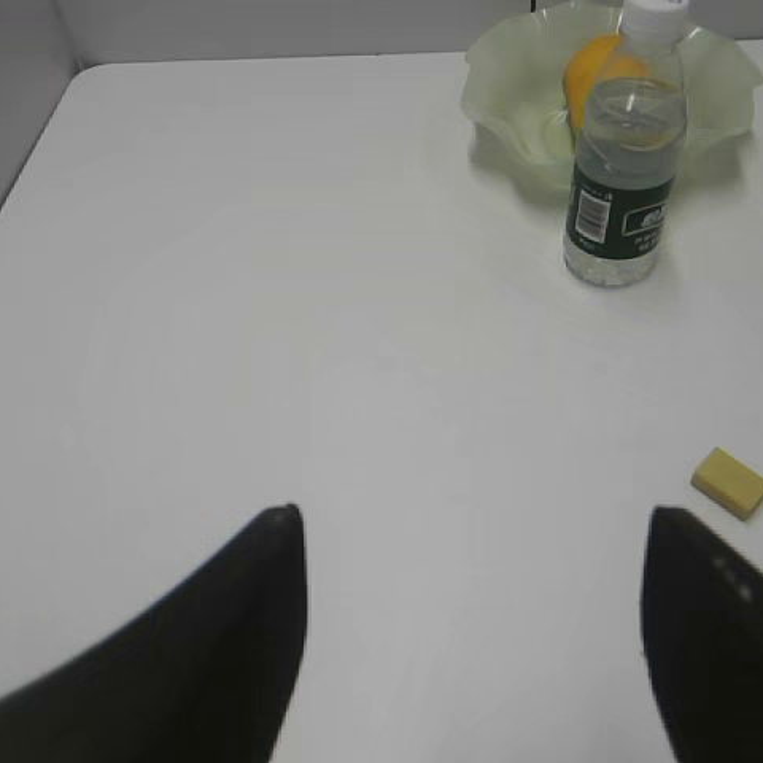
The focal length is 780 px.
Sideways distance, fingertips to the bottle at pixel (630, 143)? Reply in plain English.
For the bottle at pixel (630, 143): 3.5 in right.

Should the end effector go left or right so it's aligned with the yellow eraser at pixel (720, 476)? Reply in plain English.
From what I can see, right.

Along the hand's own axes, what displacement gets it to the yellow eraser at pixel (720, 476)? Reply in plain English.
It's 4.9 in right, 4.6 in down and 9.4 in forward.

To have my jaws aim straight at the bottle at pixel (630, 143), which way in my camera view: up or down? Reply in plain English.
Move up in the image.

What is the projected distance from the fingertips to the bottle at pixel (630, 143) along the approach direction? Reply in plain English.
12.9 in or so.

